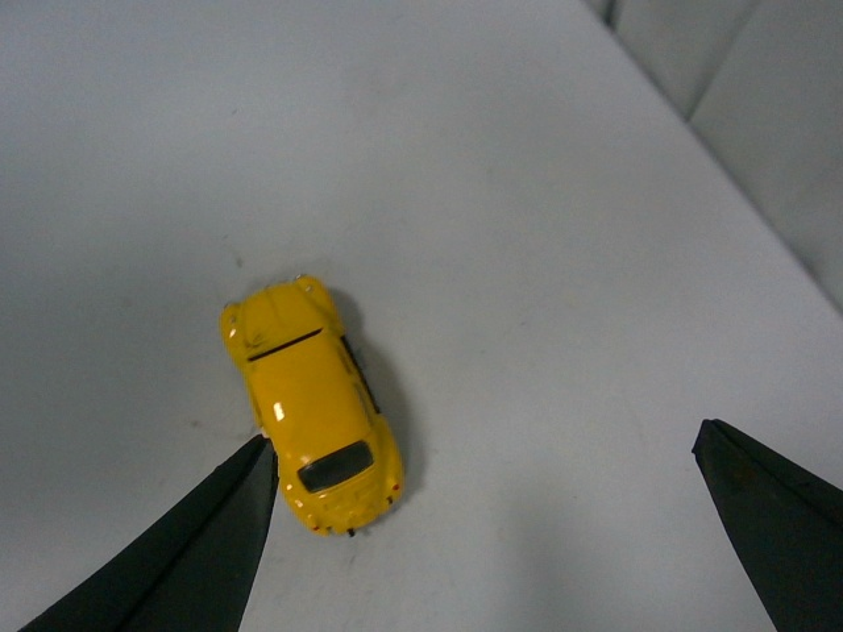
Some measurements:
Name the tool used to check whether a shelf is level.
a spirit level

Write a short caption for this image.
A small yellow toy car sits on a pale surface near the tips of a dark gripper.

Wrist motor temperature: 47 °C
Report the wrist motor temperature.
The wrist motor temperature is 47 °C.

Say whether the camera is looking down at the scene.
Yes, the camera is looking down at the scene.

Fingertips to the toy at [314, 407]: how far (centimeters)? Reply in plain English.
Around 9.4 cm to the toy at [314, 407].

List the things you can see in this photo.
toy car, pale surface, two dark gripper fingers

